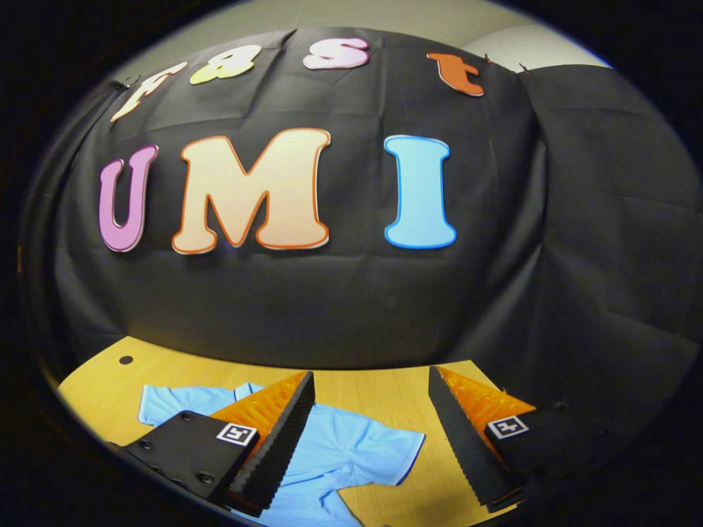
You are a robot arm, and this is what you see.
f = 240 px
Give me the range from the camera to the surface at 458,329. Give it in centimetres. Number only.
56.0
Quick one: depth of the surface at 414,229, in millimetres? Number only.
486
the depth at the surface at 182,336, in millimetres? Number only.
462
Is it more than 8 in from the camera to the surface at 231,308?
yes
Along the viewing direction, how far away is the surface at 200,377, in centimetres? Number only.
39.5
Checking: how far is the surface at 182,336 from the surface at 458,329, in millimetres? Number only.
736
